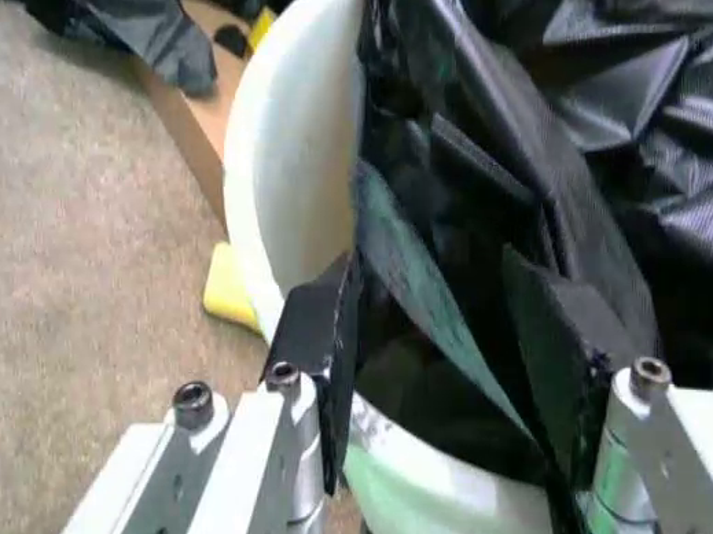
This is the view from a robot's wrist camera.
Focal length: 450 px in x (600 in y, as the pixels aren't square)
Query: How far apart, point to point, are the spot at 117,13 and the bin wall @ 294,192?
A) 32.2 inches
B) 17.1 inches
Result: B
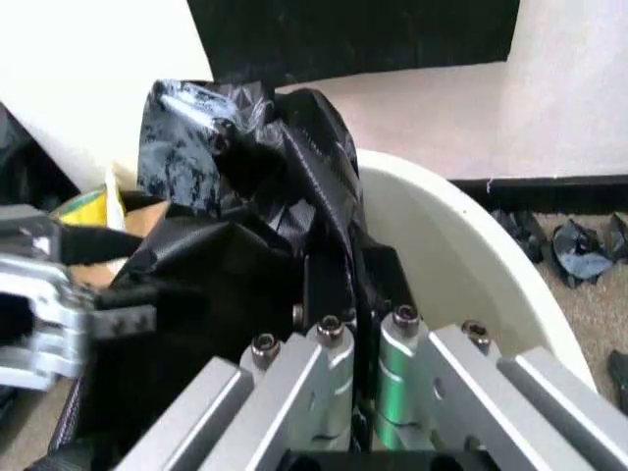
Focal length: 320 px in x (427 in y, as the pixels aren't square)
Query: How far apart, point to point, are the spot at 558,241 and the bag @ 329,285?
A) 9.6 inches
B) 17.2 inches
Result: B
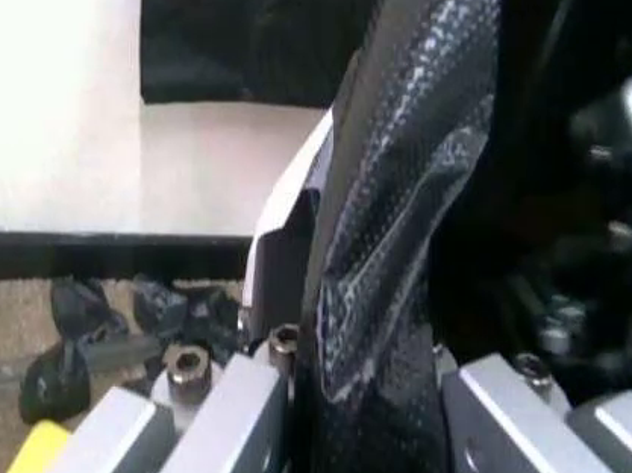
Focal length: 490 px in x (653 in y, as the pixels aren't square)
Query: How far apart, point to point, are the spot at 15,455 and the spot at 58,219?
A) 6.6 inches
B) 10.2 inches
Result: A
